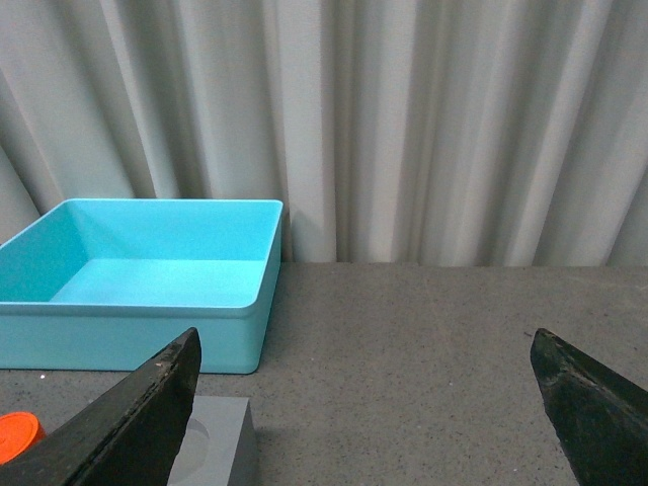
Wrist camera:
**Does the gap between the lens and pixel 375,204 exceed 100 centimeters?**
No.

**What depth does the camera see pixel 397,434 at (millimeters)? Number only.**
372

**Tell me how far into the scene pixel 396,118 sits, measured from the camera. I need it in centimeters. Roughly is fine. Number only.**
52

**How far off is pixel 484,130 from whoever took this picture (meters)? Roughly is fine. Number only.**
0.53

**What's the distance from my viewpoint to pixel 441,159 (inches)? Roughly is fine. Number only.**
23

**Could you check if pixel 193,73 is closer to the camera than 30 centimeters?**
No.

